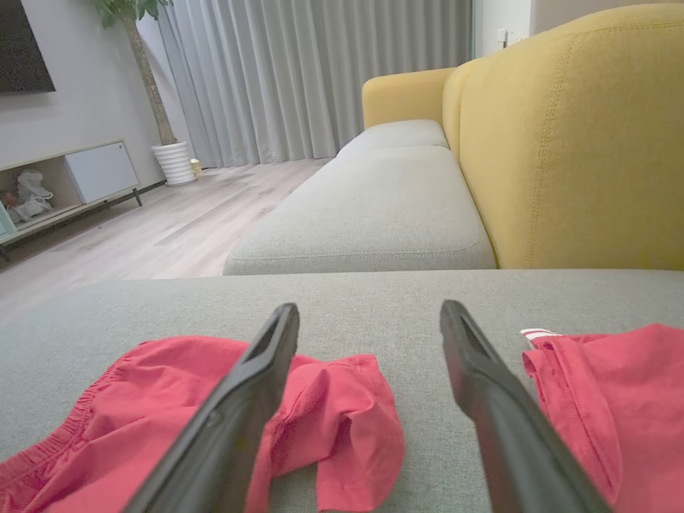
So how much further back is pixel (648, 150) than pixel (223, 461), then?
384 mm

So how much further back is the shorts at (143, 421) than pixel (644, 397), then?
42 mm

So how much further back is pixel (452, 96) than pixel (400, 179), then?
728 mm

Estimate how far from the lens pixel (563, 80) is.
470 mm

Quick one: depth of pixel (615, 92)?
438 mm

